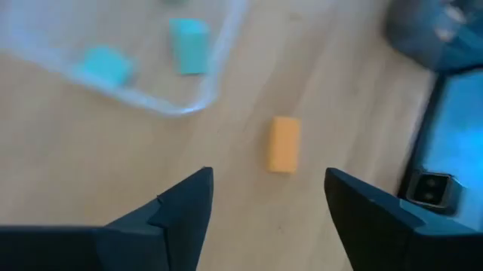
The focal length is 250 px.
The range from the camera to the orange block is 278 millimetres.
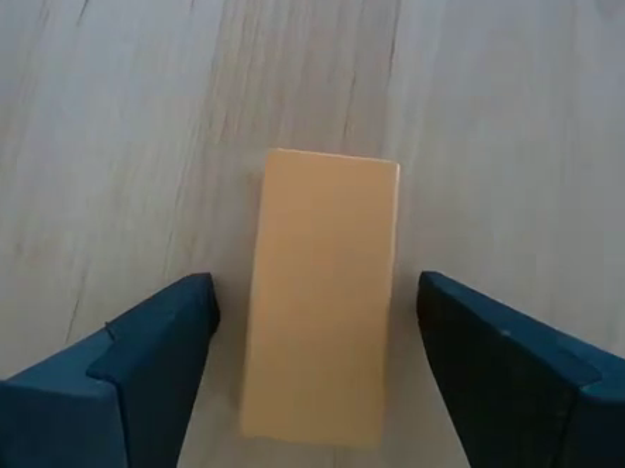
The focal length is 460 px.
The range from the camera to the orange block is 93 millimetres.
